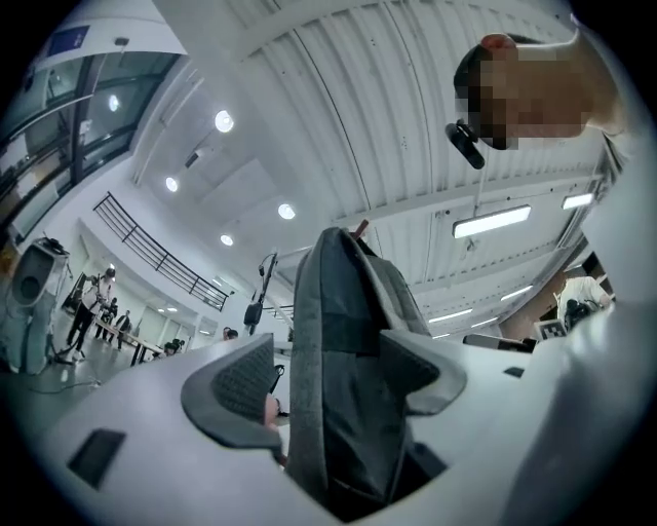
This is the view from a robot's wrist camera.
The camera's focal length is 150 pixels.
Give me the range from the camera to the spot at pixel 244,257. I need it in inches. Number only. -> 128.3
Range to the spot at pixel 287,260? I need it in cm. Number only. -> 84.6
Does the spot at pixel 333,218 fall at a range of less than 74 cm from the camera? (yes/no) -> no
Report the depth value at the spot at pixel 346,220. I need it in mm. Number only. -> 1760
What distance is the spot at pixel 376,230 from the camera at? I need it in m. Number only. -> 1.941
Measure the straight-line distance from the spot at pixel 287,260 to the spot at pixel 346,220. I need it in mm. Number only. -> 1119
